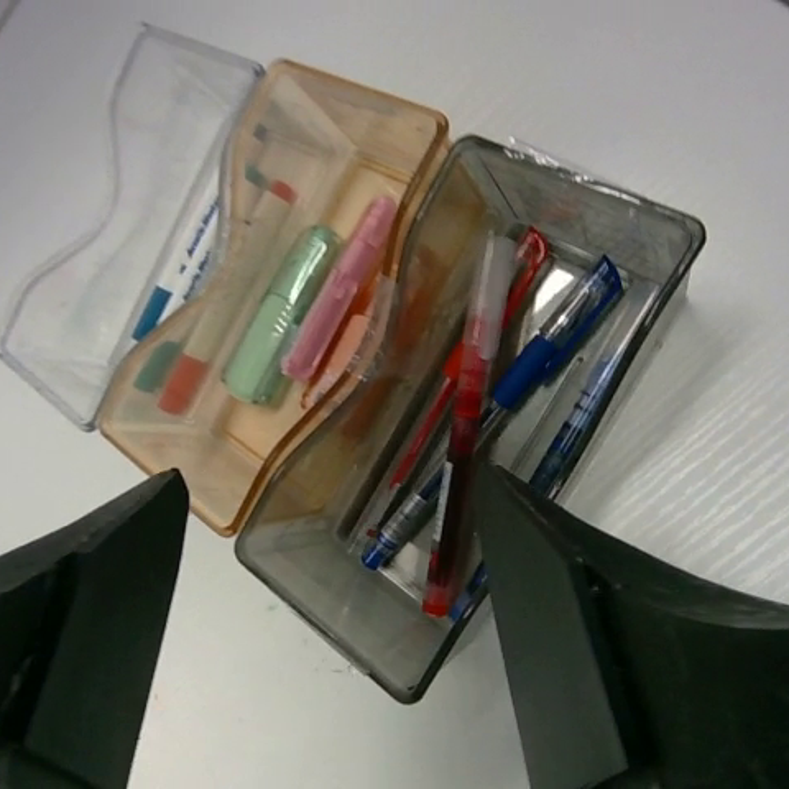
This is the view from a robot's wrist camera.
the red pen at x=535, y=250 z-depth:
25 cm
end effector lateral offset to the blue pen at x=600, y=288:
right 9 cm
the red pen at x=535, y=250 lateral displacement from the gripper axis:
right 8 cm
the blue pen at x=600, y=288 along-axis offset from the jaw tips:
10 cm
